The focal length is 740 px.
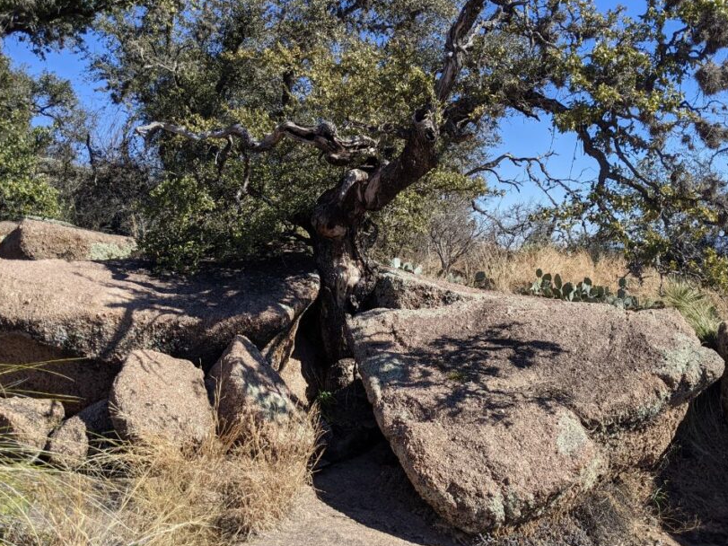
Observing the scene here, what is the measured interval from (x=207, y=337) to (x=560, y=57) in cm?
443

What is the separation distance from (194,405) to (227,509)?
128cm

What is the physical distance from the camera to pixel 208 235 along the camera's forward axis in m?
8.58

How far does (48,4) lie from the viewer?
11.5m

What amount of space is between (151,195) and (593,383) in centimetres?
515

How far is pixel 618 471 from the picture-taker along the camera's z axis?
6196 mm

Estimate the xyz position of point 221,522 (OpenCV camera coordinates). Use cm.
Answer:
(-96, 168, 508)

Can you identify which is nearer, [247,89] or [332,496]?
[332,496]

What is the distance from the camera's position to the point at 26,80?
1739 centimetres

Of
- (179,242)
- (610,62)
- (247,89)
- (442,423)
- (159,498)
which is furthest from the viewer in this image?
(247,89)

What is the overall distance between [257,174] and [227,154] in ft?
1.54

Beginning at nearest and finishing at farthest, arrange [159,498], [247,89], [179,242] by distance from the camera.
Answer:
[159,498]
[179,242]
[247,89]

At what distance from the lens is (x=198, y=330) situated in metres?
7.45

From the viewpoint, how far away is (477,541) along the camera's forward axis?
5.31m

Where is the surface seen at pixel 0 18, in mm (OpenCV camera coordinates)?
(-5450, -3820, 11375)

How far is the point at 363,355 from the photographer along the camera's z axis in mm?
6687

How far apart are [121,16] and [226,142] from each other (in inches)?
248

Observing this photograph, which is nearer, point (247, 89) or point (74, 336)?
point (74, 336)

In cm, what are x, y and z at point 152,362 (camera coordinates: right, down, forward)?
(-185, 78, 660)

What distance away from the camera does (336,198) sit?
26.3ft

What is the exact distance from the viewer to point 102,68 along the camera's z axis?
48.4 feet

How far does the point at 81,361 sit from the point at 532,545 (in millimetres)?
4547

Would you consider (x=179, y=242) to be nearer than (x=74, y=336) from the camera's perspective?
No
